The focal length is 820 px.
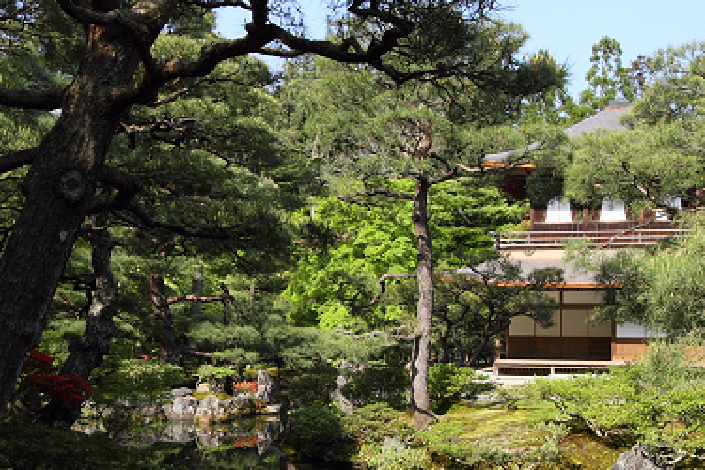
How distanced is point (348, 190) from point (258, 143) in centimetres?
390

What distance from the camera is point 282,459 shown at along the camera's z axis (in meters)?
14.2

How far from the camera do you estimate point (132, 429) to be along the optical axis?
16.6 metres

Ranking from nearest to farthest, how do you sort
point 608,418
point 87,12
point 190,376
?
point 87,12
point 608,418
point 190,376

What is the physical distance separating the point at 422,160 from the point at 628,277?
151 inches

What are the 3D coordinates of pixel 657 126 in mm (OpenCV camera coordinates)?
(5907, -2073, 16045)

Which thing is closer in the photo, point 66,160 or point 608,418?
point 66,160

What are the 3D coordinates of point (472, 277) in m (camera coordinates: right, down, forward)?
(2.37, 0.85, 16.06)

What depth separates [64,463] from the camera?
536cm

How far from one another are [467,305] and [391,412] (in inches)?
136

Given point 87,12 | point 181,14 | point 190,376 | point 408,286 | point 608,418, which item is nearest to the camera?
point 87,12

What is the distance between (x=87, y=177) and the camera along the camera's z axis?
5424mm

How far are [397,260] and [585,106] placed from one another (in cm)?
2222

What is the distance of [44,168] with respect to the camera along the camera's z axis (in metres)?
5.37

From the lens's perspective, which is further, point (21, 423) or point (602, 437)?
point (602, 437)

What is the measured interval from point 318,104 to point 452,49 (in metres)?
8.48

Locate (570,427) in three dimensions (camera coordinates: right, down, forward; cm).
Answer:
(336, 297, 1236)

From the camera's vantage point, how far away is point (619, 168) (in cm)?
1506

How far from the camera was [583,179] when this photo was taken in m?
15.1

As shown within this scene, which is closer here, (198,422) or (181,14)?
(181,14)

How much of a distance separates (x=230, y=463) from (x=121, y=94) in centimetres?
955

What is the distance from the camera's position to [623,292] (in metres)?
13.7

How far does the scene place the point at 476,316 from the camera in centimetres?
1776
